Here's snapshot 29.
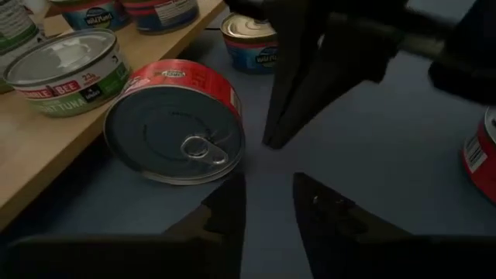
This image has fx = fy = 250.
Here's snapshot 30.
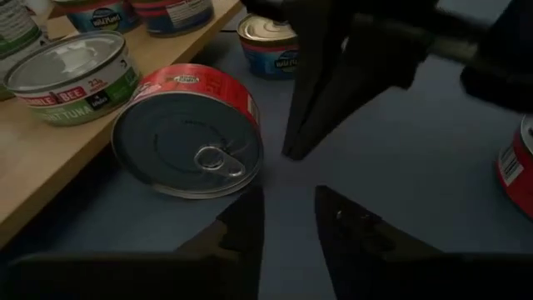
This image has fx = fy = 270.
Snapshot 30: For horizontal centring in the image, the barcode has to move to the left.
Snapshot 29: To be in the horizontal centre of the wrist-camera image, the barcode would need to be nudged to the left.
